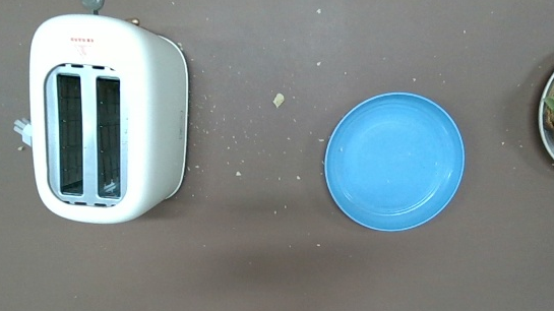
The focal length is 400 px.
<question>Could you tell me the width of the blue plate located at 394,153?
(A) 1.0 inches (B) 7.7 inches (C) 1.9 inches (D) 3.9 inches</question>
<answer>(B) 7.7 inches</answer>
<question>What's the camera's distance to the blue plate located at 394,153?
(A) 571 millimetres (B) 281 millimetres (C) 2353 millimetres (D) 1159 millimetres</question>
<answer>(A) 571 millimetres</answer>
